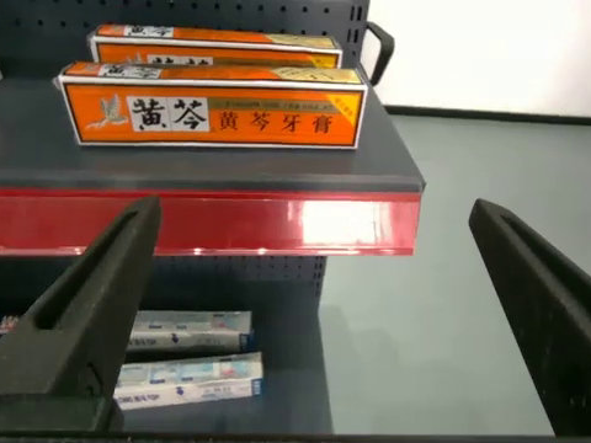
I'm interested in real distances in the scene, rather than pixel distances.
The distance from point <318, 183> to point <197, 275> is 51 cm.
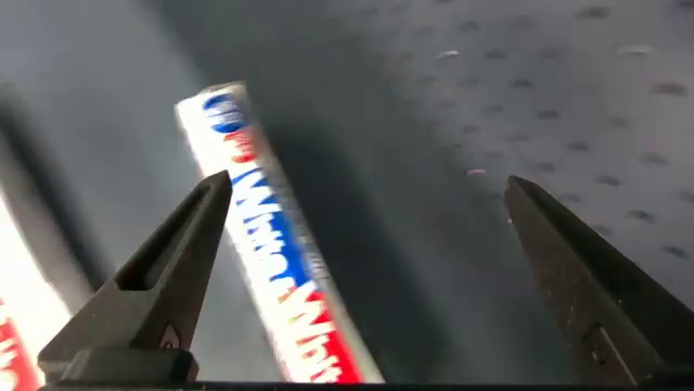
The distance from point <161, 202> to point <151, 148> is 4 cm.
